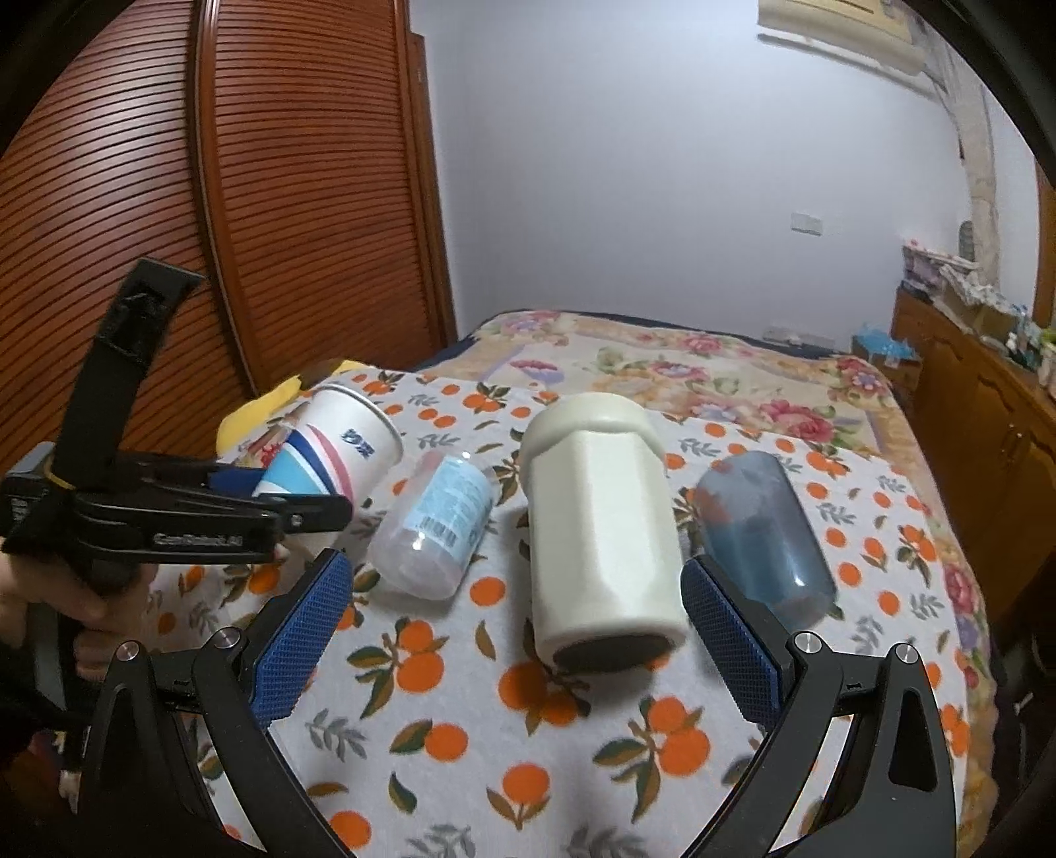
How wide does the cream mug measure in inches?
Answer: 2.7 inches.
What's the spatial distance between the cream mug at pixel (604, 528) and the blue tumbler at pixel (763, 528) in inches?
Answer: 3.4 inches.
